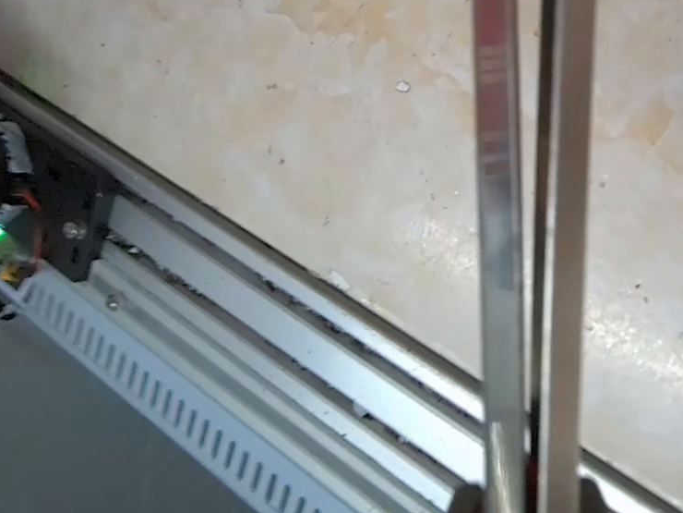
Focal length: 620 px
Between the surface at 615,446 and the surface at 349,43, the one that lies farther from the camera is the surface at 349,43.
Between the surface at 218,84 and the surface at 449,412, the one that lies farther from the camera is the surface at 218,84.
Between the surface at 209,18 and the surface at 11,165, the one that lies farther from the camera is the surface at 11,165.
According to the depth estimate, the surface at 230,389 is 40.2 centimetres from the camera.
